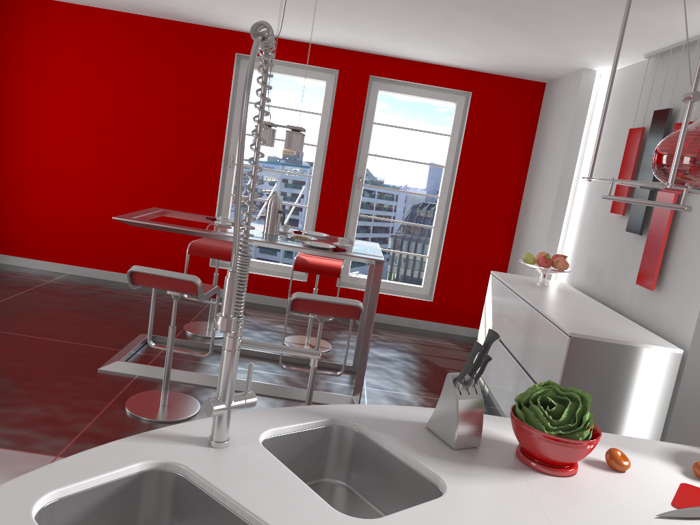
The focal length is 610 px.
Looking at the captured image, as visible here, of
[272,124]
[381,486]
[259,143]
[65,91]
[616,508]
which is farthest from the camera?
[65,91]

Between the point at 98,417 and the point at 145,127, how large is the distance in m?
3.46

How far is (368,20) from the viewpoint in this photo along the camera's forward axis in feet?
14.7

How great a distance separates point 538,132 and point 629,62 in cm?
142

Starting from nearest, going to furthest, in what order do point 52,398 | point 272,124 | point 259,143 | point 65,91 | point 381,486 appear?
point 259,143, point 381,486, point 52,398, point 272,124, point 65,91

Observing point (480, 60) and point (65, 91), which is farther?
point (65, 91)

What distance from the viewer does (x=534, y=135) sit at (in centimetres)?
592

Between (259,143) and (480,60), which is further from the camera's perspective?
(480,60)

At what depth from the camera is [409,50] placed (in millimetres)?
5365

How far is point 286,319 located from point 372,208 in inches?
110

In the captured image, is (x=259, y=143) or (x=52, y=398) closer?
(x=259, y=143)

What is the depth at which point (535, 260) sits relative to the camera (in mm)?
4553

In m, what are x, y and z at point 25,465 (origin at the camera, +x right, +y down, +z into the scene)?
(-1.46, 0.92, 2.73)

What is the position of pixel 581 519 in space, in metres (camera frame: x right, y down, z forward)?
(0.51, 0.57, 1.34)

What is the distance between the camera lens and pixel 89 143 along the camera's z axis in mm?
5939

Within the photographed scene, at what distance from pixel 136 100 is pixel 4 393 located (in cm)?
339

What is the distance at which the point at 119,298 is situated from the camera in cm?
557

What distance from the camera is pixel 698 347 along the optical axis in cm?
284

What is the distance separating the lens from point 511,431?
1.76 m

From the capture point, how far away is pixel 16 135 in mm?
5925

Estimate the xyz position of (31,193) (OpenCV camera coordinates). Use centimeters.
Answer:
(-316, -69, 602)

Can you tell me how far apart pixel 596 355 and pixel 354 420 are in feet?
6.55

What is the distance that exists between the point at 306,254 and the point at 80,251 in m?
2.56
